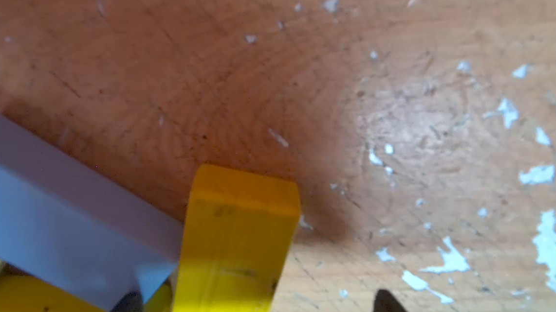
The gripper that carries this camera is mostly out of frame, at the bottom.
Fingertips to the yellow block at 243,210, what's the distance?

around 3.2 centimeters

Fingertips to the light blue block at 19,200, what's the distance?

around 6.9 centimeters

